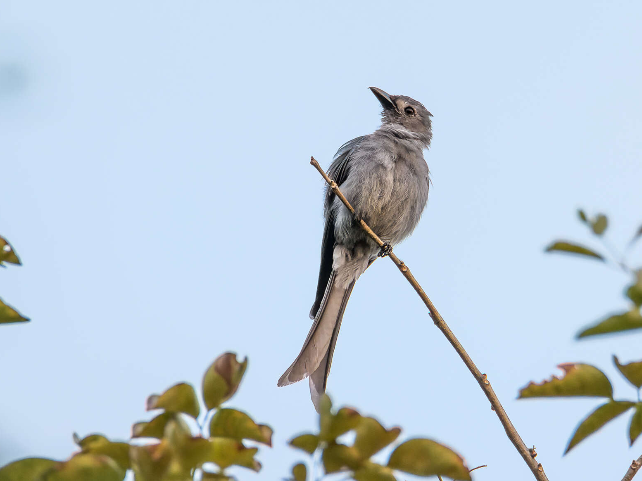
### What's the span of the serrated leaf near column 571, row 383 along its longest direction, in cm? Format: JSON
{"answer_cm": 6.4}

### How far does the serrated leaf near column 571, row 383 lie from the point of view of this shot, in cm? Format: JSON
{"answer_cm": 79.1}

